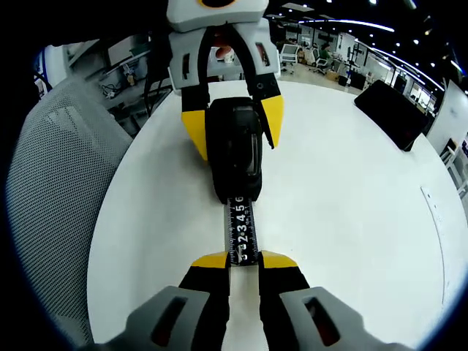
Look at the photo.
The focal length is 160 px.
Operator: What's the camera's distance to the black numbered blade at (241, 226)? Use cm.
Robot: Approx. 12.8cm
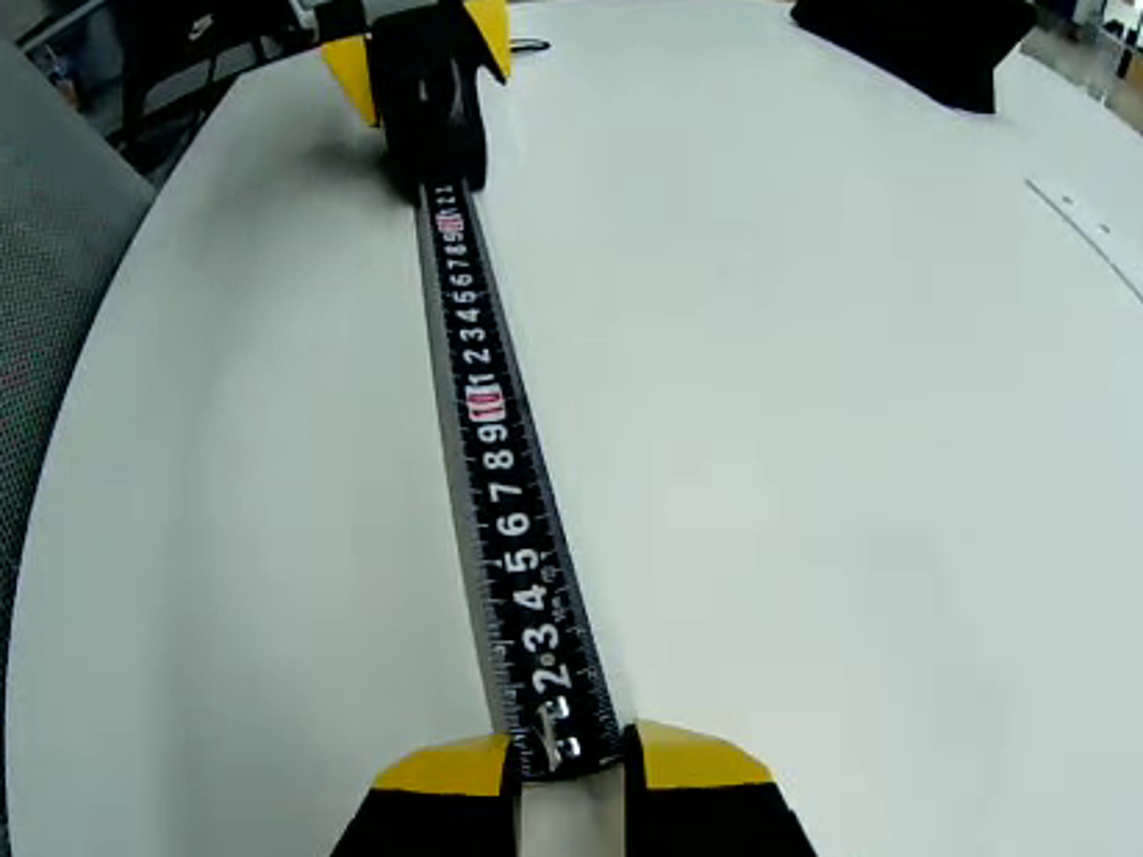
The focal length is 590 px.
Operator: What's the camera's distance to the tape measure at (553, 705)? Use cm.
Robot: Approx. 11.5cm
